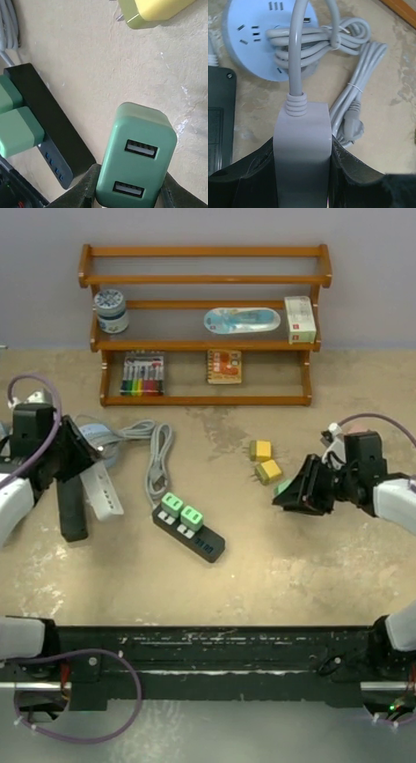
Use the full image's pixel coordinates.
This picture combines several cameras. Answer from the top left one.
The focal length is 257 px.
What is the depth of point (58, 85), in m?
0.282
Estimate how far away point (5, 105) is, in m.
0.272
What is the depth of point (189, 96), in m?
0.163
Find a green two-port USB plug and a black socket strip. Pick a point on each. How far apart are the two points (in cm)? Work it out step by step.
Green two-port USB plug: pixel (136, 158), depth ≈ 10.6 cm
Black socket strip: pixel (47, 135), depth ≈ 27.4 cm
Offset in the image plane ≈ 9.2 cm
Depth offset = 27.4 - 10.6 = 16.8 cm
Straight-line distance = sqrt(offset in the image plane^2 + depth offset^2) = sqrt(9.2^2 + 16.8^2) = 19.2 cm
